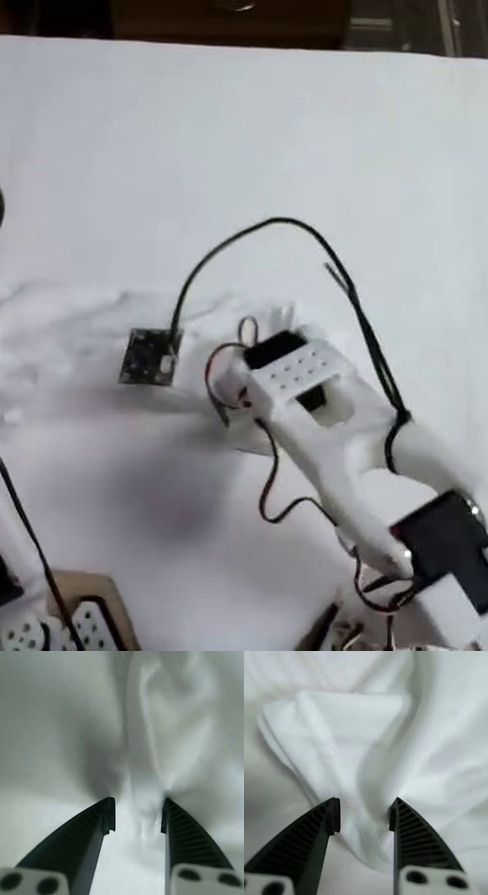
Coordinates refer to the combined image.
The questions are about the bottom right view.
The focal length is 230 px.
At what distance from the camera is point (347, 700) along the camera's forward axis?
11.5cm

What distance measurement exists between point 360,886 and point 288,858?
11.7 centimetres

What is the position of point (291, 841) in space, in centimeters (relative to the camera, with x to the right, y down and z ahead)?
(-2.9, 2.7, 9.0)

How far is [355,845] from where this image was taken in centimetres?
15.3

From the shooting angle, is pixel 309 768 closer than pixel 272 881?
No

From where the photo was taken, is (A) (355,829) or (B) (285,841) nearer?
(B) (285,841)

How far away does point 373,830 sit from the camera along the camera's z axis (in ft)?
0.496

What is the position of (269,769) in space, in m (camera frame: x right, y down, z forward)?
(-0.055, -0.002, 0.128)

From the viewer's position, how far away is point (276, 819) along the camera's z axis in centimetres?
13.4

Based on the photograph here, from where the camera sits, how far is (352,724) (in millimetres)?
125

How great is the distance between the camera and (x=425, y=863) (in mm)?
82

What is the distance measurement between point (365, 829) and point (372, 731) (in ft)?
0.207

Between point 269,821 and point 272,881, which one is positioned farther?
point 269,821

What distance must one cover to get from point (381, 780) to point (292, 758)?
53mm

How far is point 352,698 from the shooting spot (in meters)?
0.115

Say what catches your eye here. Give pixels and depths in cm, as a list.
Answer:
- white shirt (342, 733): 12.6 cm

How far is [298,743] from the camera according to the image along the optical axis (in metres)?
0.120

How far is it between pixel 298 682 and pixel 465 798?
125 mm
